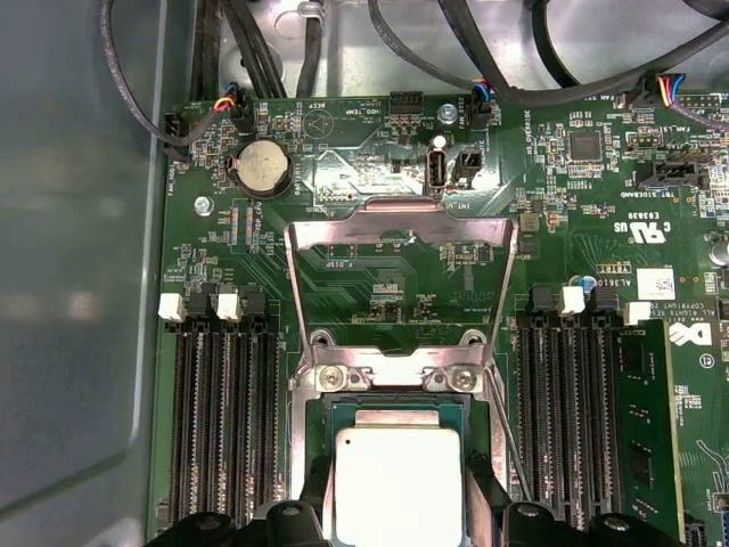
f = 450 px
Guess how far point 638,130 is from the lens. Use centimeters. The camera is 17.0cm from point 638,130.
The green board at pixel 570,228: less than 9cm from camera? no
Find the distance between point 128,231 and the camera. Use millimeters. I'd estimate 158mm.
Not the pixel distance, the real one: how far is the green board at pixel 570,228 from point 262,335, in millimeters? Just about 120mm.
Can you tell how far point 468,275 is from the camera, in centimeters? The depth is 16.7cm.
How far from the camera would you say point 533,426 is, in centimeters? About 15.7cm from the camera.
